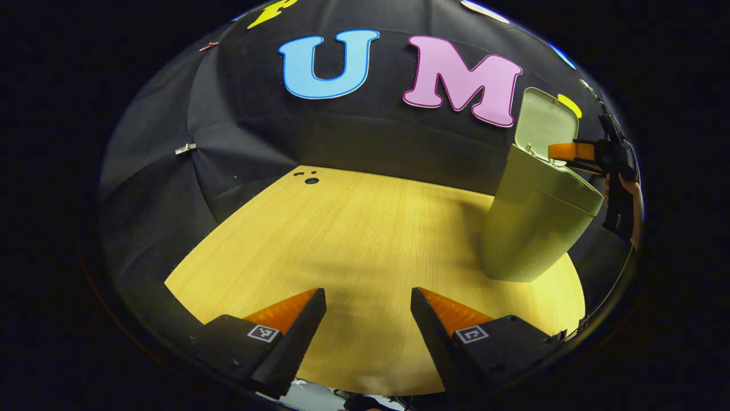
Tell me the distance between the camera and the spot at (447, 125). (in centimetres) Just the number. 46.5
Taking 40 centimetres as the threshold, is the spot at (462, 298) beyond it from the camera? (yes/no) no
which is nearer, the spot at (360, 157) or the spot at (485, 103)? spot at (485, 103)
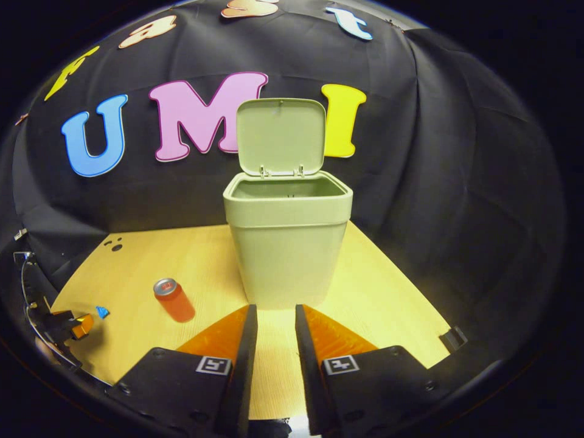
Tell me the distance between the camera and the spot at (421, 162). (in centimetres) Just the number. 65.6
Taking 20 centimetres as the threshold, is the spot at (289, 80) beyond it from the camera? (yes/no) yes
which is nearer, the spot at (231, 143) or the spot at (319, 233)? spot at (319, 233)
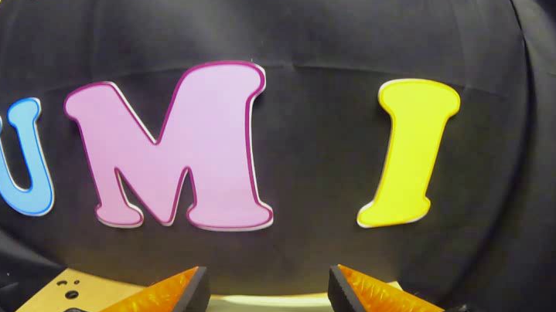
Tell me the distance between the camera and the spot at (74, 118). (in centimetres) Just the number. 31.7
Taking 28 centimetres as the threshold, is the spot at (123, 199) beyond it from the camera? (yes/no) yes
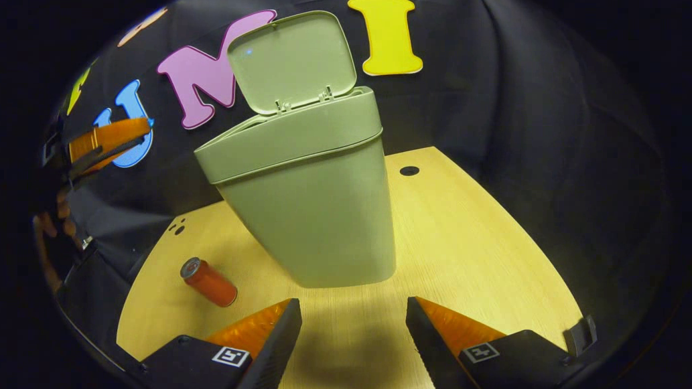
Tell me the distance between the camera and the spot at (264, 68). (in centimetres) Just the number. 28.3
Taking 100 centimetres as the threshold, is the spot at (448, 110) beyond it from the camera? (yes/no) no
